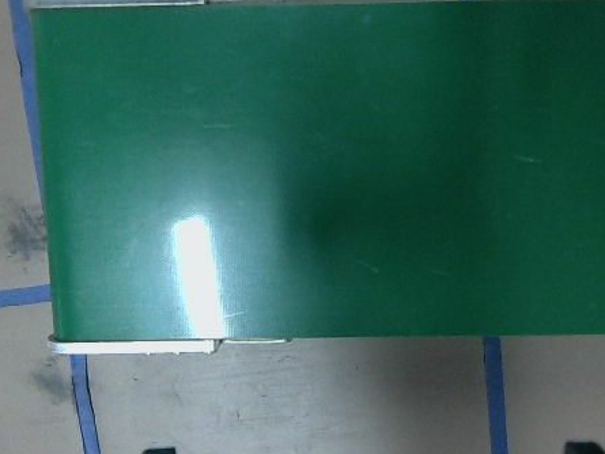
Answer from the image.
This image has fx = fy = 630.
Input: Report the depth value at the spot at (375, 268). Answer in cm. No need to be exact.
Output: 29 cm.
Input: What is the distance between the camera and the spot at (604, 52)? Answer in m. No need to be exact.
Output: 0.27 m.
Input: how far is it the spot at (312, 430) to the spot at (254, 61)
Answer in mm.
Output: 216 mm.
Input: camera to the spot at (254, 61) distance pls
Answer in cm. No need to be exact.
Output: 28 cm.
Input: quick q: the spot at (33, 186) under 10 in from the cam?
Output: Nope.
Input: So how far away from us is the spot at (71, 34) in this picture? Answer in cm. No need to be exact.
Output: 28 cm.
